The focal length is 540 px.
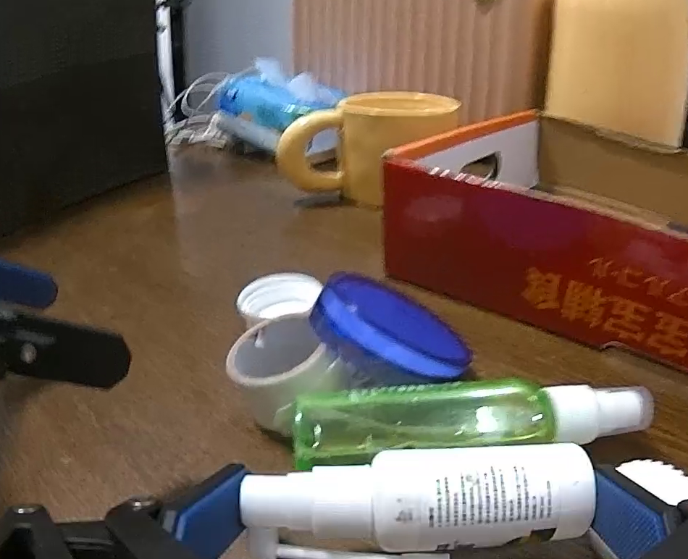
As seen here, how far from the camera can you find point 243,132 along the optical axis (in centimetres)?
54.1

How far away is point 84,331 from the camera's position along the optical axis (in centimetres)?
14.9

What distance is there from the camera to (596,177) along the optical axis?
0.41 meters

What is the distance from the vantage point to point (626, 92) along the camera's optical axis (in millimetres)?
404

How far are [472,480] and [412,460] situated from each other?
15mm

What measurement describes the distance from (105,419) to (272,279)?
11.0 centimetres

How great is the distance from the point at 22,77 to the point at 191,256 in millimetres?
259

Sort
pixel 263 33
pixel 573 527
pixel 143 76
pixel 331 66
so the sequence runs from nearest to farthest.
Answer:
pixel 573 527, pixel 143 76, pixel 331 66, pixel 263 33

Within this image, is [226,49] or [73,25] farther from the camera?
[226,49]

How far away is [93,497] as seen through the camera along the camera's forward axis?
0.17 m

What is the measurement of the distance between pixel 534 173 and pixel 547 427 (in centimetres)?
32.9

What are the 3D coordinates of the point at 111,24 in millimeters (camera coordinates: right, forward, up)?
(-225, 436, 243)

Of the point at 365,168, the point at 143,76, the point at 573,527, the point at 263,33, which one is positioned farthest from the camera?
the point at 263,33

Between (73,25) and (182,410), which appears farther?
(73,25)

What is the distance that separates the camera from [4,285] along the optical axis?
219 mm

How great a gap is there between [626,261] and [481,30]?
0.34 m

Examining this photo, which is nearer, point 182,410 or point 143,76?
point 182,410

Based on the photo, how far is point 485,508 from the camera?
11.2 cm

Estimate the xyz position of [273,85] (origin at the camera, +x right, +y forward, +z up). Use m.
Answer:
(-0.077, 0.535, 0.202)

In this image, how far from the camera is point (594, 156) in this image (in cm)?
40.8

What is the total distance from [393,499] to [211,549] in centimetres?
4.3

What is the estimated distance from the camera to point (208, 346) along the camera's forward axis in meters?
0.26

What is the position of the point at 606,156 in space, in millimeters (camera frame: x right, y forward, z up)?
(212, 401, 108)
